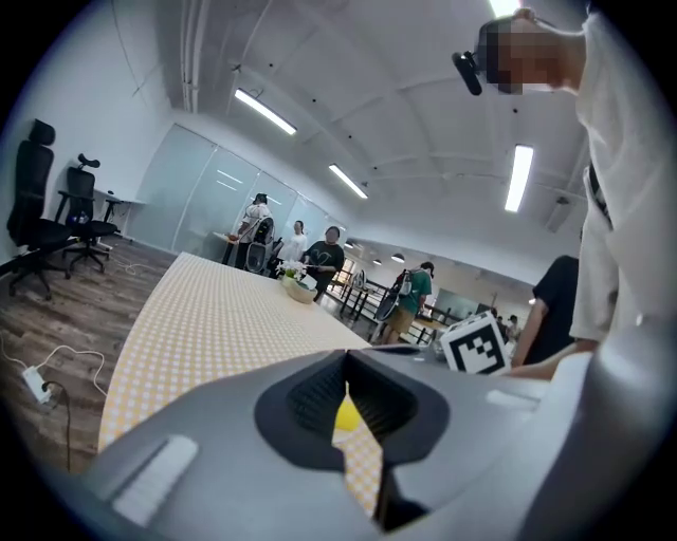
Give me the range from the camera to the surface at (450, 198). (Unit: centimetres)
That's 332.3 cm.
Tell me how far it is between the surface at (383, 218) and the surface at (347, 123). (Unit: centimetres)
Best guess: 270.1 cm.
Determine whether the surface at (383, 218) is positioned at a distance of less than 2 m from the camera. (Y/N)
N
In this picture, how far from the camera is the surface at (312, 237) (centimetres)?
It's roughly 434.6 cm from the lens.
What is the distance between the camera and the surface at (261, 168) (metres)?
Approximately 2.946 m.
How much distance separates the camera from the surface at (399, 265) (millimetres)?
It's 5625 mm away.
